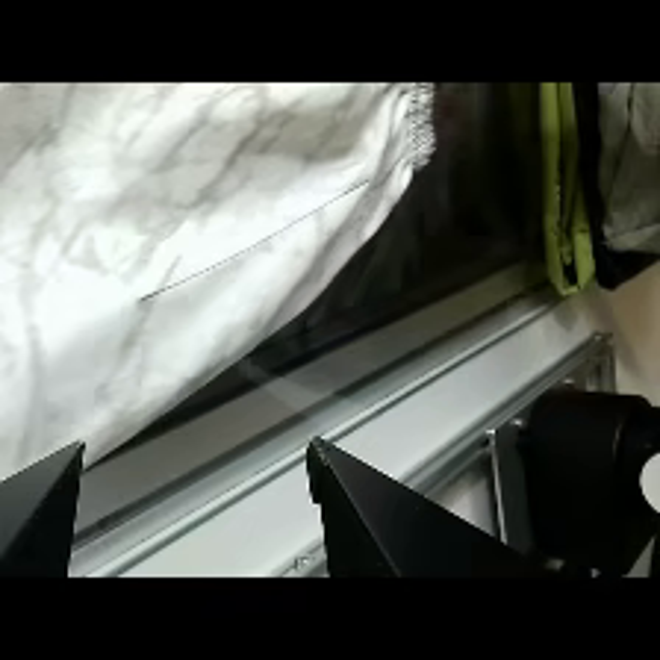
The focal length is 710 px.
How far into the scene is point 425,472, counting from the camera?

47.4 cm

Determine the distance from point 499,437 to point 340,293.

17.9 cm

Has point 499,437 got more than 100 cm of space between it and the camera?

no

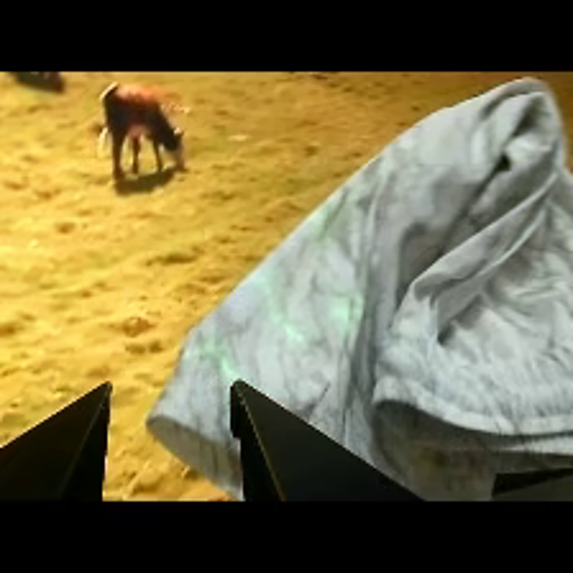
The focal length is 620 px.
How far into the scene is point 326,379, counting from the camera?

33.1 cm

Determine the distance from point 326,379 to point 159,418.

9.0 cm

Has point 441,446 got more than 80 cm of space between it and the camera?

no

